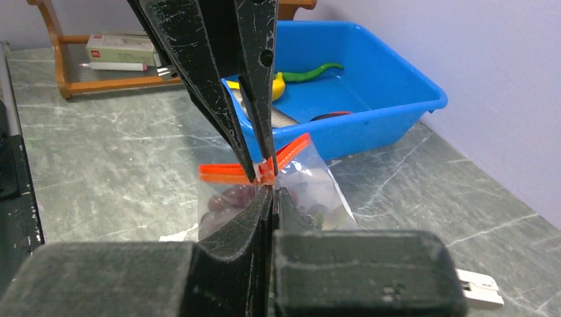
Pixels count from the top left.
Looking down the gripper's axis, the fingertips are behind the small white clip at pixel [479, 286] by 29 millimetres.
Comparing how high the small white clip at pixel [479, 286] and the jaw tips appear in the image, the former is lower.
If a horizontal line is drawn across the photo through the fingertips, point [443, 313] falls below it.
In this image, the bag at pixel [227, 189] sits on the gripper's left.
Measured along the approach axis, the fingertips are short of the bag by 33 millimetres.
